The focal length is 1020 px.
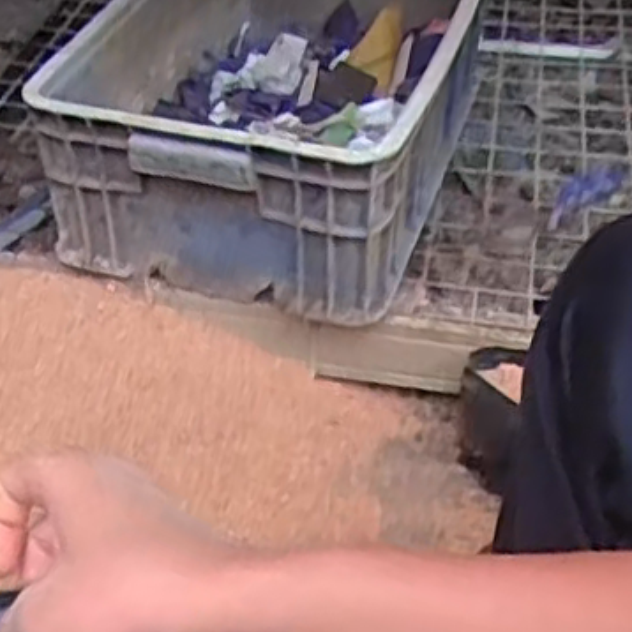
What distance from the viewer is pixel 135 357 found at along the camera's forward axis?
0.909 m

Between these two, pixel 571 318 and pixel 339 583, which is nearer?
pixel 339 583

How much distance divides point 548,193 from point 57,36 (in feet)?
2.321

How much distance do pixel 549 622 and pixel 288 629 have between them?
8.8 cm

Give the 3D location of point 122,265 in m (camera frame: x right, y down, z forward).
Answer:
(-0.183, -0.048, 0.957)

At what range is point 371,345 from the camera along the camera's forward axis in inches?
37.17

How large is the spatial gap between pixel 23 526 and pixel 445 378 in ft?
1.907

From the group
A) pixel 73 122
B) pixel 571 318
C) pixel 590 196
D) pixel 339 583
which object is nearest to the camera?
pixel 339 583

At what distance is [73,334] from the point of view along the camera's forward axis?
90.8cm

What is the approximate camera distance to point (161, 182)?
87.5 cm

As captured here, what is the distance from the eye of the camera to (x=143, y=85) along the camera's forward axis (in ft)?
3.470

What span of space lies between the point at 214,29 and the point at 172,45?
0.369 feet

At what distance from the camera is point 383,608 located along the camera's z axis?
14.04 inches

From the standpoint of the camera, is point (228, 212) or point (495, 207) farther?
point (495, 207)

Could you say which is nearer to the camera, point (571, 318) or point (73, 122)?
point (571, 318)

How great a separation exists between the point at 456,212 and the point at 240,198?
514mm

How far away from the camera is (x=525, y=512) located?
0.855 m

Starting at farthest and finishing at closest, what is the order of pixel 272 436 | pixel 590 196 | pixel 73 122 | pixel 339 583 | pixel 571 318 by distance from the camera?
pixel 590 196
pixel 272 436
pixel 73 122
pixel 571 318
pixel 339 583

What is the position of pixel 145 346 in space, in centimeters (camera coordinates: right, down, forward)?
(-15.5, 2.8, 92.9)

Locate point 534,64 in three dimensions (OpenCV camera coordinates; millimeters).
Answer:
(312, -360, 1456)

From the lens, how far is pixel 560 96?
141.4 centimetres

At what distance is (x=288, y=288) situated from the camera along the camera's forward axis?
91.0 cm

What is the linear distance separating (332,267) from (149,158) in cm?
18.1
